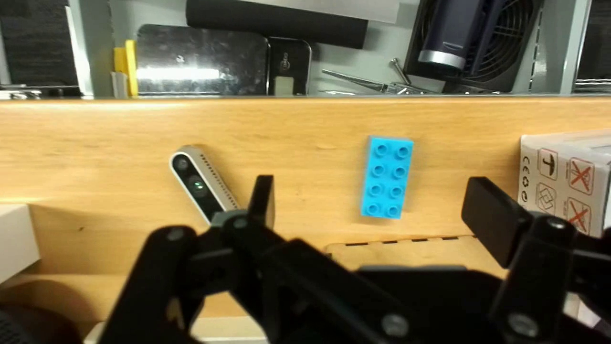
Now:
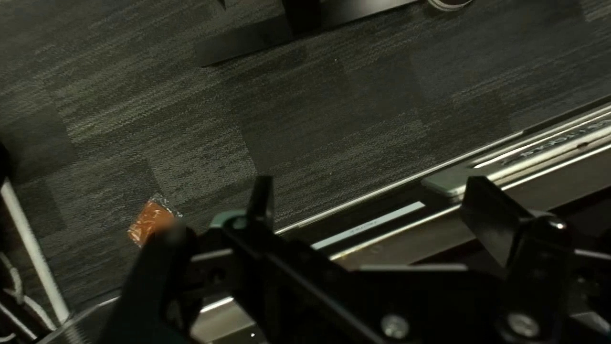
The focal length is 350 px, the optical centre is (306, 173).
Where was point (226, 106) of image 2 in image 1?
out of view
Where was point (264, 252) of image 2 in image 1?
on the gripper
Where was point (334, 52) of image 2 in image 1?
out of view
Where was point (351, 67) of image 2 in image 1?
out of view
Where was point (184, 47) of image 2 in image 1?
out of view
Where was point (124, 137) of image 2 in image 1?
out of view
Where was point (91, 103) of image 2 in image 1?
out of view
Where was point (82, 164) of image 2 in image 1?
out of view
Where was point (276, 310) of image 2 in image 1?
on the gripper
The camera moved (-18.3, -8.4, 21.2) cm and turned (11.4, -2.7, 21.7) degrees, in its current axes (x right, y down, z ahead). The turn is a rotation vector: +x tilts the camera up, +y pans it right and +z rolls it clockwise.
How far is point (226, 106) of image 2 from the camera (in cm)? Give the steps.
Match in image 1: out of view, so can't triangulate
Estimated depth ≈ 101.1 cm
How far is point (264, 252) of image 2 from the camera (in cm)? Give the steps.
Match in image 1: it moves with the camera, so can't triangulate
Estimated depth ≈ 9.3 cm
